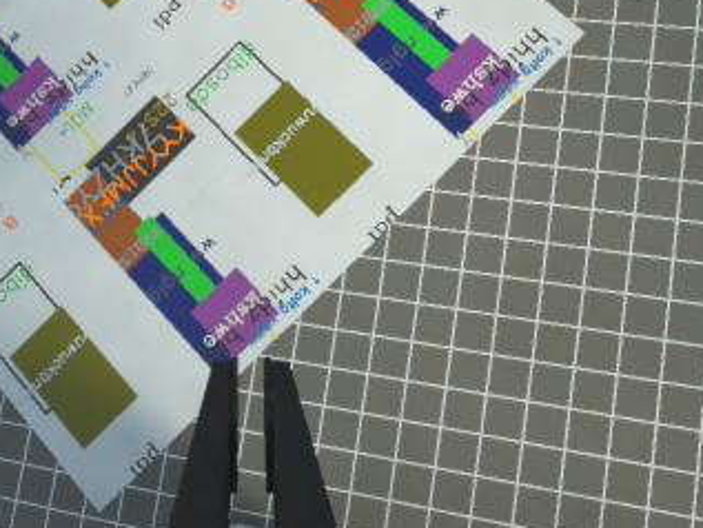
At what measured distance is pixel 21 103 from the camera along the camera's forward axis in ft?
1.15

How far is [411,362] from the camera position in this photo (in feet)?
1.05

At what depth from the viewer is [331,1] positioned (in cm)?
34.0

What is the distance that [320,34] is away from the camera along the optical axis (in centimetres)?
33.9

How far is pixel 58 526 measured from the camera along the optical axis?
330 mm

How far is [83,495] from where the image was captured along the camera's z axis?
330 millimetres

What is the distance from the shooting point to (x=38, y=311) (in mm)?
340

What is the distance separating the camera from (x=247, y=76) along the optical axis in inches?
13.39

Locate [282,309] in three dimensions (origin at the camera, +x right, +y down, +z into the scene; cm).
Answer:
(-2.2, 1.4, 32.8)

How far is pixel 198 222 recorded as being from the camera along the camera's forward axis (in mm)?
336

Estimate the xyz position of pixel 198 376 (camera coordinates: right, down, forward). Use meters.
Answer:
(-0.048, 0.035, 0.329)
